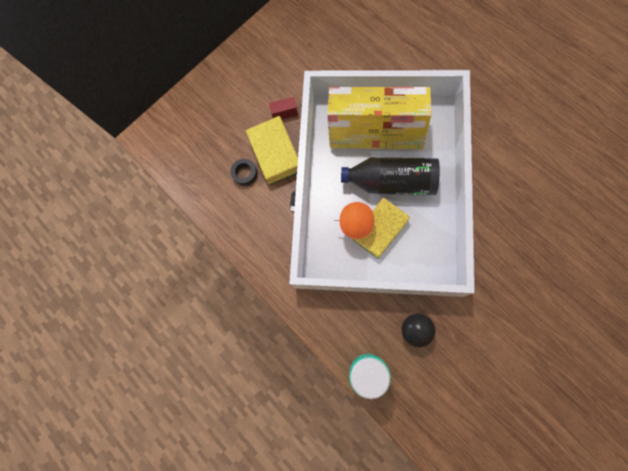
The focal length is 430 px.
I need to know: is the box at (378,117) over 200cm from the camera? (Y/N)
N
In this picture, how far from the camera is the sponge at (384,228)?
~77.4cm
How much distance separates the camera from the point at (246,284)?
~174.3cm
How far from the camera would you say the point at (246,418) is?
~163.0cm
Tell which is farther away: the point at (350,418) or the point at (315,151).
The point at (350,418)
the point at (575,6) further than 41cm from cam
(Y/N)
Y
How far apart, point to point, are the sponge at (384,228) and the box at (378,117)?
~19.3cm
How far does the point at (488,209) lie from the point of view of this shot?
~79.4cm
